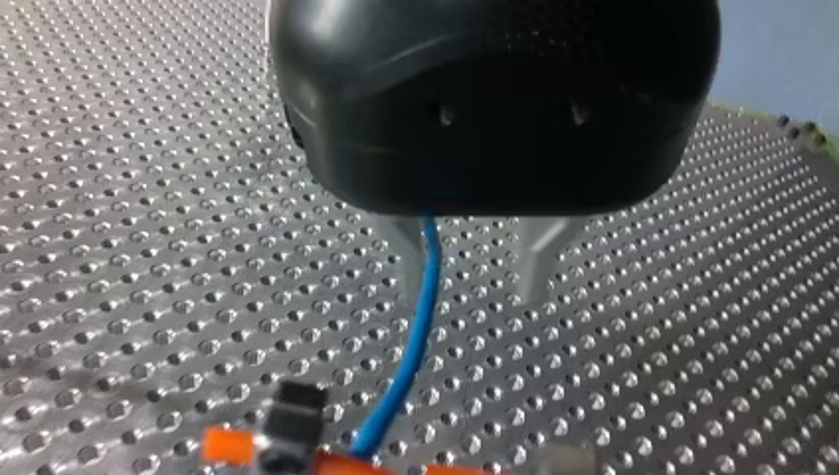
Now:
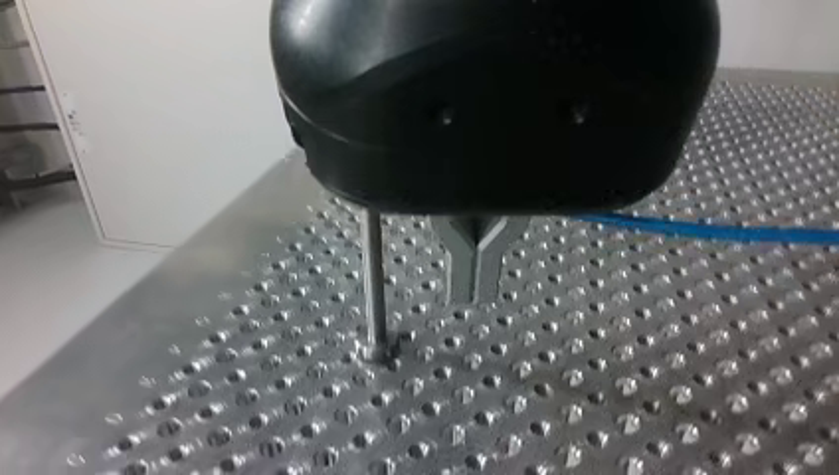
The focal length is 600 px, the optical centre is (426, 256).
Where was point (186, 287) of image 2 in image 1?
out of view
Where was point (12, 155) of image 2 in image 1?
out of view
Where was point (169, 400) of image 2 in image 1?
out of view
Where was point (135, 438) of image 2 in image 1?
out of view
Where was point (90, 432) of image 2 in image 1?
out of view
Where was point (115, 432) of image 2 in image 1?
out of view
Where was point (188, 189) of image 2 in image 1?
out of view
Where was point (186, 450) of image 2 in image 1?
out of view
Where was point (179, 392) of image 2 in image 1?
out of view
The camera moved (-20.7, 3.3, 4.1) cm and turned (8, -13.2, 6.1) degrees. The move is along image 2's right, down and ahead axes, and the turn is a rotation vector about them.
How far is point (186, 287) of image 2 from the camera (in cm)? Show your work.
In image 1: out of view, so can't triangulate
Depth ≈ 29.8 cm
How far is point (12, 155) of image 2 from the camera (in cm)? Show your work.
In image 1: out of view, so can't triangulate
Depth ≈ 181.8 cm
